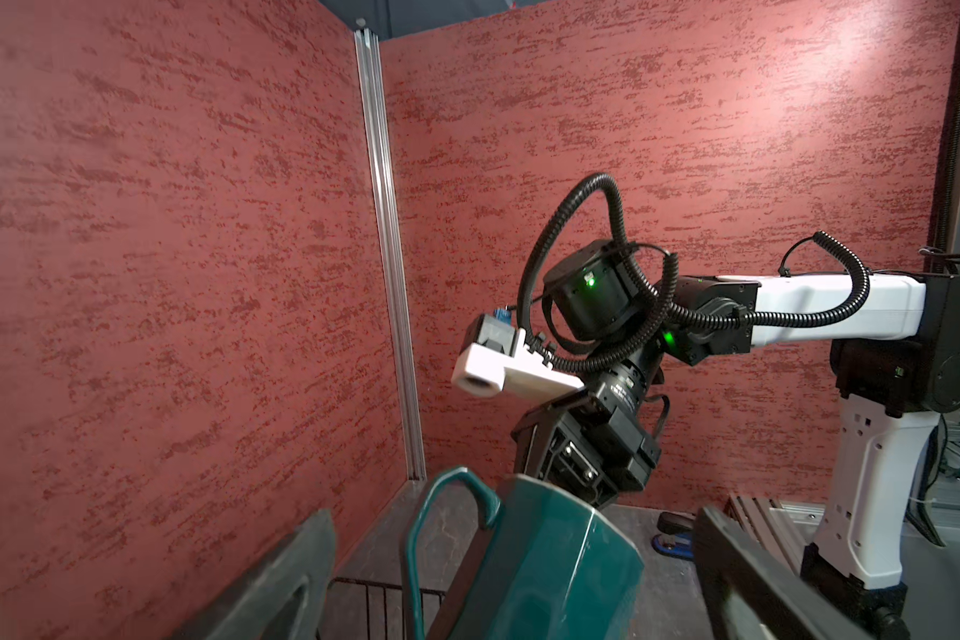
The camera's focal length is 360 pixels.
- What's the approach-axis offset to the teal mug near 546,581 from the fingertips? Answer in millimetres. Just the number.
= 27
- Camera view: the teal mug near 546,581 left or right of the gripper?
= right
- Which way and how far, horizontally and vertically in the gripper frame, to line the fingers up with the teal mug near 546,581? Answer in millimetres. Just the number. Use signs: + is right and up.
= (14, -73)
